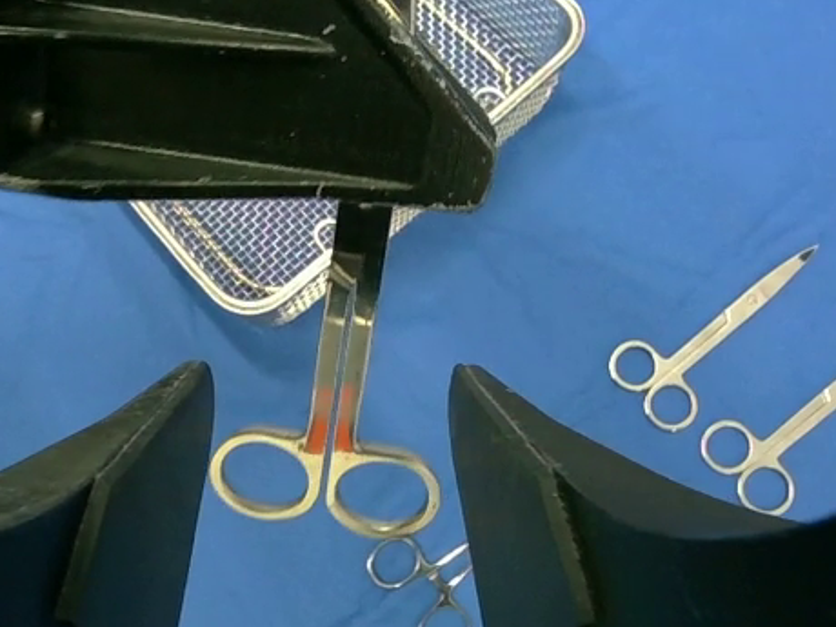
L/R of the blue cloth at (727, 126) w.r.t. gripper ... Right
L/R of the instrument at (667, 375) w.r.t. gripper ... Right
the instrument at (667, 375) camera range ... 15 in
